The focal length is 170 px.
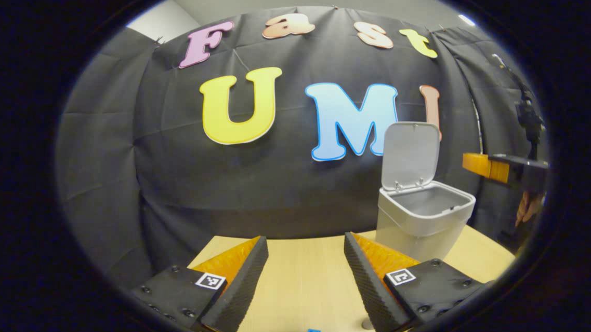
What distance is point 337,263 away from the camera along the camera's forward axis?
0.46 metres

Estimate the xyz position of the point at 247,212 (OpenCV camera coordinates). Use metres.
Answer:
(-0.193, 0.212, 0.618)

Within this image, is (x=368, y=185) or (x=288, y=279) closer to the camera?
(x=288, y=279)

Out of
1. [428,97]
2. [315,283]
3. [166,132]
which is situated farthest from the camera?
[166,132]

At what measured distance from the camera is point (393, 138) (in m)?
0.39

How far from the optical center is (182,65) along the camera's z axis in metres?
0.50

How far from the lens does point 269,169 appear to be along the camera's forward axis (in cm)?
58.2

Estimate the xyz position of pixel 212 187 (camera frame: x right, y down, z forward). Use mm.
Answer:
(-335, 98, 604)

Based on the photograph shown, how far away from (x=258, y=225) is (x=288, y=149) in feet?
1.21

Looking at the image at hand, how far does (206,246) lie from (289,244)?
0.36m

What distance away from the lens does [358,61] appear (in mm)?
481

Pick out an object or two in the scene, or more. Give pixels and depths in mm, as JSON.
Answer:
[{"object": "wooden desktop", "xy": [307, 290], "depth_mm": 347}, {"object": "grey garbage bin", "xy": [420, 218], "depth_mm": 238}]

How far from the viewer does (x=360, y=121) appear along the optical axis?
0.53 meters

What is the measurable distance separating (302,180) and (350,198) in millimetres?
197

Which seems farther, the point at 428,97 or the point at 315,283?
the point at 428,97

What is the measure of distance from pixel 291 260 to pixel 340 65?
0.82 m

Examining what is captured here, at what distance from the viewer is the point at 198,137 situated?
0.57 meters

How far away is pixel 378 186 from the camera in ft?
1.84
